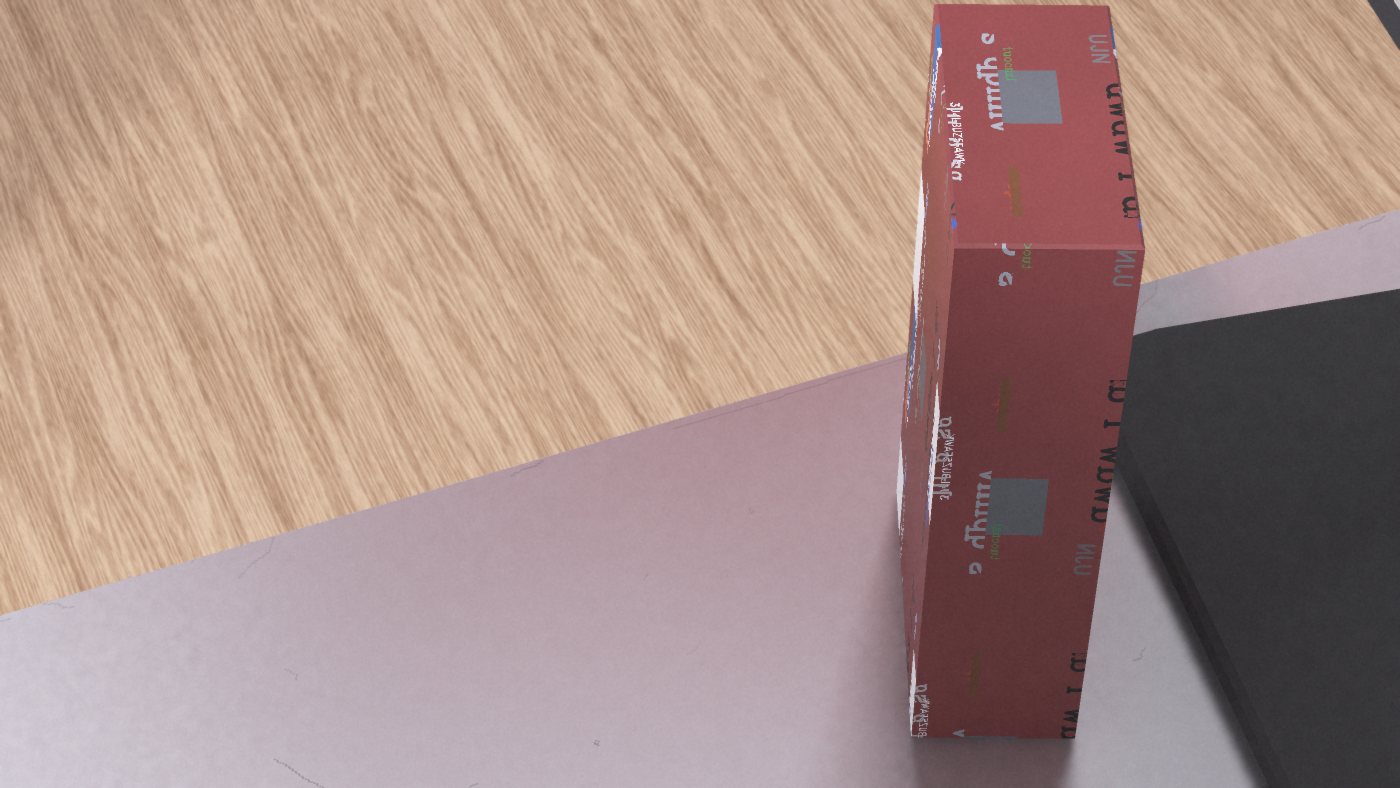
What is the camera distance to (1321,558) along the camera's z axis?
0.829 metres

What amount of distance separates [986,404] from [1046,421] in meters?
0.015

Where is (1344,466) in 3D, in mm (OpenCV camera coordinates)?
(172, 19, 853)

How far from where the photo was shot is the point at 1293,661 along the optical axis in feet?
2.638

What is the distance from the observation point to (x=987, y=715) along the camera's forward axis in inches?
31.14

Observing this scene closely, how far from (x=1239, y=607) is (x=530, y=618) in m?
0.181

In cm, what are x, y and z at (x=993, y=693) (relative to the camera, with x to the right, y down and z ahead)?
(7.2, 7.3, 78.5)

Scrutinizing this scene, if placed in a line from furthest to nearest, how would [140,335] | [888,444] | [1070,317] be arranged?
[140,335] > [888,444] > [1070,317]

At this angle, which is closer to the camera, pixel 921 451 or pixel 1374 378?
pixel 921 451

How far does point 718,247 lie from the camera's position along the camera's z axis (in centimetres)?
197.8

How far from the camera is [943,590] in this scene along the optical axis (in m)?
0.759

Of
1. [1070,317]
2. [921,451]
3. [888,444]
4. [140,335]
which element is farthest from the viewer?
[140,335]

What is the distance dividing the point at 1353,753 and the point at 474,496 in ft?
0.785

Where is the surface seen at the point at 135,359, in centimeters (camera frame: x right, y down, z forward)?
(-33.5, -2.0, 190.1)

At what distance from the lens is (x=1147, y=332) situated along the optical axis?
890mm

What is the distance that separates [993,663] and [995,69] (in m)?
0.148

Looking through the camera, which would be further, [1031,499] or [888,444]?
[888,444]

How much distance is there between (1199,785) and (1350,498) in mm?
102

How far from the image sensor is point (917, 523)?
0.782m

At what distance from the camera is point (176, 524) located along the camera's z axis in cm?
180.5

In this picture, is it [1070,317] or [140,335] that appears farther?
[140,335]

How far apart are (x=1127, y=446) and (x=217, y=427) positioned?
1077 mm

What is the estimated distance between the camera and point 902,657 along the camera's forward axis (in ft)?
2.680
